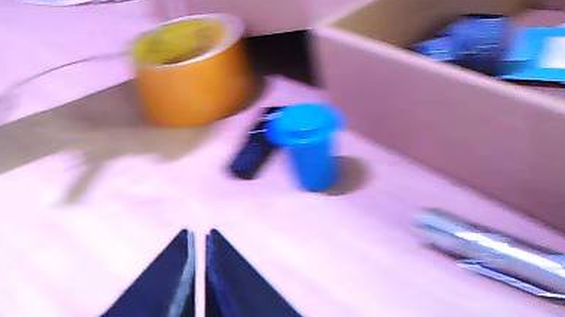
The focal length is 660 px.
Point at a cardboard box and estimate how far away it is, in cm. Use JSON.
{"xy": [470, 94], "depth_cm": 30.9}
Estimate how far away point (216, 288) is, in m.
0.105
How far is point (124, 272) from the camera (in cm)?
35.1
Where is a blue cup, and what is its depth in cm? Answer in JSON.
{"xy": [305, 142], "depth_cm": 34.9}
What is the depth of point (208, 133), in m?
0.452
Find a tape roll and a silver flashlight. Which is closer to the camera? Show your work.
Tape roll: at (192, 68), depth ~ 44.3 cm
Silver flashlight: at (533, 261), depth ~ 27.6 cm
Compare the depths: 27.6 < 44.3
Closer to the camera: silver flashlight
